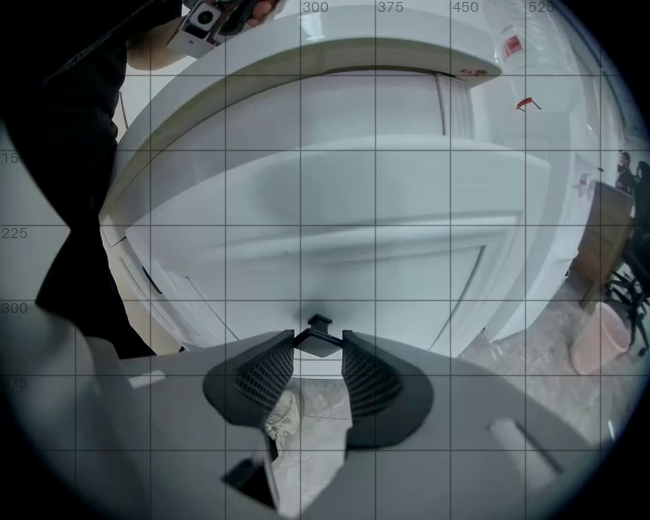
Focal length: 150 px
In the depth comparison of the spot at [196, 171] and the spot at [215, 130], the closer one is the spot at [215, 130].
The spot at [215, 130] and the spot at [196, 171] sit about 5 centimetres from each other.
